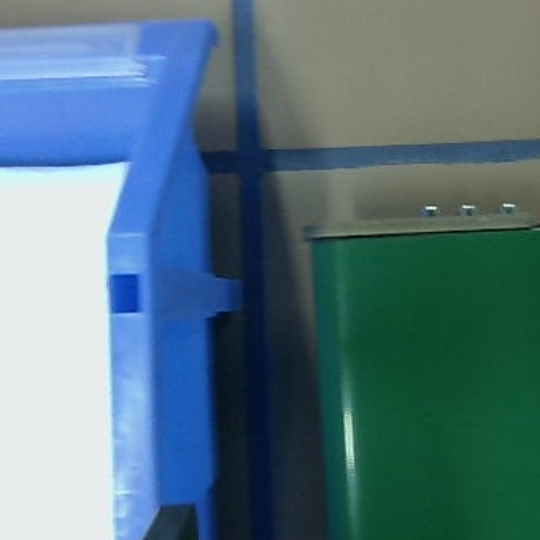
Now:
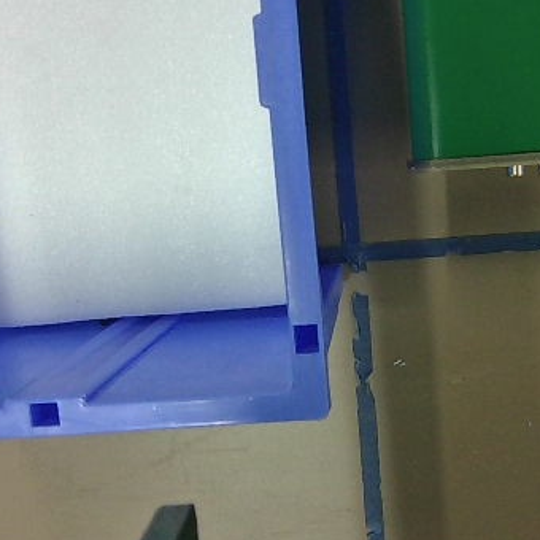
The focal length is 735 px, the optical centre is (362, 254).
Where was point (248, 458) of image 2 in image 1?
out of view
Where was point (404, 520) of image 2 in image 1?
out of view
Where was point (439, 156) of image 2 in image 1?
out of view
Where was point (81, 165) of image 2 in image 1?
out of view
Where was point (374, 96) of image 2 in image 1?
[298, 513]
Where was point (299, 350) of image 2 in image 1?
out of view
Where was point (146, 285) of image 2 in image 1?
out of view
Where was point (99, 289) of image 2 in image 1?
out of view
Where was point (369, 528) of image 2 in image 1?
out of view
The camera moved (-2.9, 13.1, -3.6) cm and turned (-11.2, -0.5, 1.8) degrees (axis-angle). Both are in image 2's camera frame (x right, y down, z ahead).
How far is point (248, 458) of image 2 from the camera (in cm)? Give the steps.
In image 1: out of view, so can't triangulate
Depth ≈ 40.9 cm
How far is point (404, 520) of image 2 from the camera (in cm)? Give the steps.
In image 1: out of view, so can't triangulate
Depth ≈ 41.1 cm
